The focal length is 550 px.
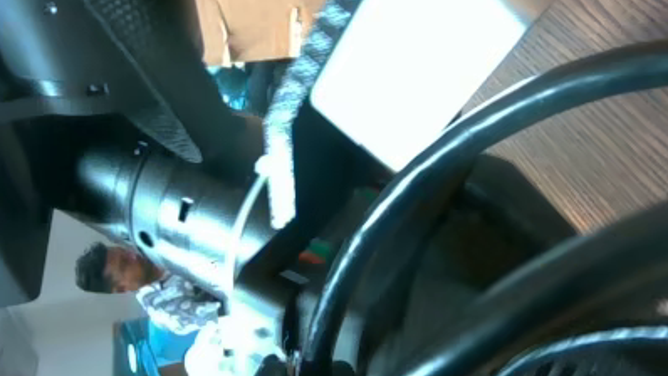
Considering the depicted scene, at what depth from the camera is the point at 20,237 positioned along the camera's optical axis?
16.1 centimetres

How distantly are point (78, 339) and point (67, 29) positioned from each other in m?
3.73

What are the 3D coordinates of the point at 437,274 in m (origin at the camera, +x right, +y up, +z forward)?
(0.022, -0.019, 0.118)

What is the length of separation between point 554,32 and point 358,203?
0.493 ft

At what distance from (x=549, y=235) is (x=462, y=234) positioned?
24 mm

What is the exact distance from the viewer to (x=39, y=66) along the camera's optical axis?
0.13 meters

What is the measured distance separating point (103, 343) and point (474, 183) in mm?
3706

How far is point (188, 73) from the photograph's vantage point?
14.6 cm

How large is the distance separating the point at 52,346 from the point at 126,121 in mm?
3735

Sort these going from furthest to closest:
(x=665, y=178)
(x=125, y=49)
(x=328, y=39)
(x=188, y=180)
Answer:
(x=665, y=178), (x=188, y=180), (x=125, y=49), (x=328, y=39)

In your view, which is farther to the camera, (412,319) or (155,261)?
(155,261)

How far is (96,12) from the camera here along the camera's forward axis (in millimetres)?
124

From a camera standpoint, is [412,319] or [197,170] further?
[197,170]

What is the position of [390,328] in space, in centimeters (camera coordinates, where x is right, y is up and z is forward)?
(1.2, -3.0, 11.6)

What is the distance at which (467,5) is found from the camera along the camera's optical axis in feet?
0.28

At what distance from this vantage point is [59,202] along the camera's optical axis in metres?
0.17

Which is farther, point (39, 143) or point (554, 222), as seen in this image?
point (39, 143)

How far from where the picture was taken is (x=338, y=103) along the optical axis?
0.10 m

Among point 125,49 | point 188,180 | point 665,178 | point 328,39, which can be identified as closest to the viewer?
point 328,39

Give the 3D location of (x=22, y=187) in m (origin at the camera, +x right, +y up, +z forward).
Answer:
(-0.095, 0.000, 0.163)

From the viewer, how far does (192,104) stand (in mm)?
149

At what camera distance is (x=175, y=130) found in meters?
0.15

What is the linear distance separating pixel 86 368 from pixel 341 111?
3746mm
